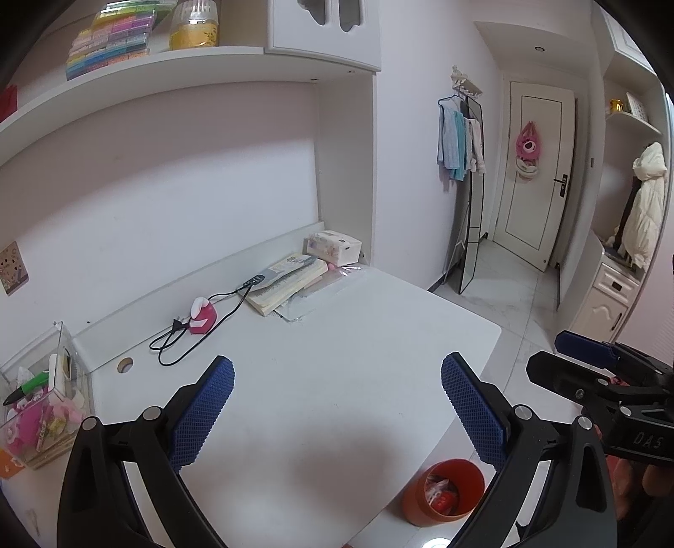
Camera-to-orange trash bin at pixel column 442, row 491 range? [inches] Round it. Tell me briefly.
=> Looks like 27 inches.
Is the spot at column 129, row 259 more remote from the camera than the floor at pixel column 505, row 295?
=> no
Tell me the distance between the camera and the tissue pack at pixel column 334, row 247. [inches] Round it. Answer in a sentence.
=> It's about 26 inches away.
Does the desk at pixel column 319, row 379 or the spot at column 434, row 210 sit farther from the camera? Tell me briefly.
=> the spot at column 434, row 210
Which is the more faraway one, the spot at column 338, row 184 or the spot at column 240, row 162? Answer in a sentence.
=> The spot at column 338, row 184 is the more distant one.
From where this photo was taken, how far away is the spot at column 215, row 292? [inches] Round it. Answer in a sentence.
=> I'd say 24 inches.
